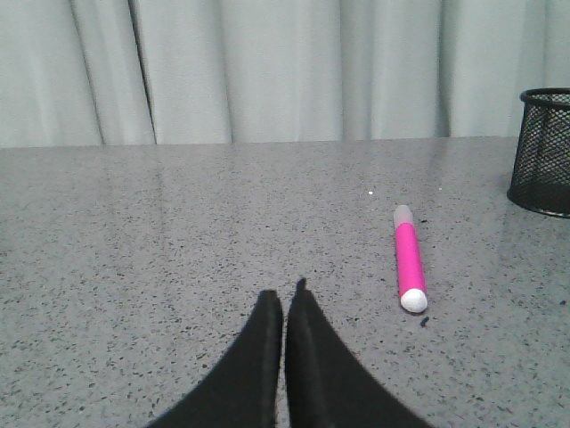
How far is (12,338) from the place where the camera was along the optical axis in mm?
250

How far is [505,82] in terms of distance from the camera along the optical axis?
0.60 meters

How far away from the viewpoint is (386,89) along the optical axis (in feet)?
1.99

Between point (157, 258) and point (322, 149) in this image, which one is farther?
point (322, 149)

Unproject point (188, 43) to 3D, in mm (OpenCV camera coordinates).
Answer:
(-125, -196, 567)

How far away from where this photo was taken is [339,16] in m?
0.57

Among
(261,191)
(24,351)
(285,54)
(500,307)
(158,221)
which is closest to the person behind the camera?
(24,351)

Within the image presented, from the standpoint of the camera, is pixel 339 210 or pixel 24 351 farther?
pixel 339 210

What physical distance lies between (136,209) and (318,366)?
366mm

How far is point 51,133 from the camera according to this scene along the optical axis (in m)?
0.61

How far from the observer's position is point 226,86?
0.62m

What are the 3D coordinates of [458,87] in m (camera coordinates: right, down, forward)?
(0.241, -0.151, 0.617)

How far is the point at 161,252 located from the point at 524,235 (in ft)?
0.94

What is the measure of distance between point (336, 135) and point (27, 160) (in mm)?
408

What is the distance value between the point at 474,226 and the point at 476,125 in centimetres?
31.4

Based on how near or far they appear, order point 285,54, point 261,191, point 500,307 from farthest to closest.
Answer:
1. point 285,54
2. point 261,191
3. point 500,307

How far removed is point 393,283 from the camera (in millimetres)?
294

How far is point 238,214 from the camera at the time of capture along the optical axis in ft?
1.31

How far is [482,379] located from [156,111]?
0.51m

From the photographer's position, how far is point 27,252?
34.2 cm

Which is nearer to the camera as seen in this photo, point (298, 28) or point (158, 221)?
point (158, 221)

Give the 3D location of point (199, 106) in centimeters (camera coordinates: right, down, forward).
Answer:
(-11.8, -12.2, 60.0)

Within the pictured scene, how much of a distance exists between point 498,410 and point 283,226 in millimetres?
212
